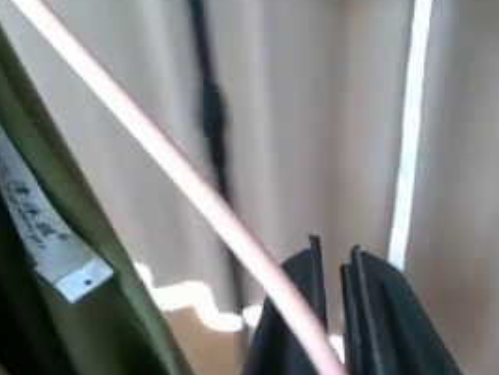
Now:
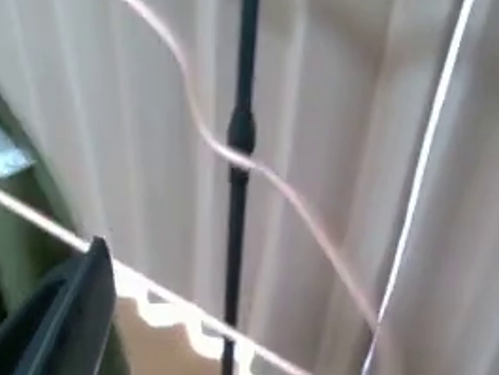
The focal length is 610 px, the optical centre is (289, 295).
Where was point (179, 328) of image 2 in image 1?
[191, 310]
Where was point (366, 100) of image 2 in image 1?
[340, 44]
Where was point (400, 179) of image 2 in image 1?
[392, 121]
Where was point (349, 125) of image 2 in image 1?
[327, 74]
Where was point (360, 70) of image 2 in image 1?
[328, 12]
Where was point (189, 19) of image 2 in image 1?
out of view
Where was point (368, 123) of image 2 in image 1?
[347, 68]
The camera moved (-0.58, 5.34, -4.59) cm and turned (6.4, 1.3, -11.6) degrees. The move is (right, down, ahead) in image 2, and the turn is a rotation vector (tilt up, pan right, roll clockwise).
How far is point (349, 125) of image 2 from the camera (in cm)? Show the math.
Match in image 1: (327, 74)
Lens distortion: small
Corrected for the turn = (327, 74) rotated by (-6.4, -1.3, 11.6) degrees = (348, 158)
Parallax in y = 158 − 125 = 33 px
Pixels from centre = 158 − 295 = -137 px
Depth = (focal length × move down − pixels from centre × move ahead) / parallax = (610 × 5.34 − (-137) × (-4.59)) / 33 = (3257.4 − 628.83) / 33 = 2628.57 / 33 = 79.7 cm
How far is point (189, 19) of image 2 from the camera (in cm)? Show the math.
Match in image 1: out of view, so can't triangulate
Estimated depth ≈ 81.6 cm
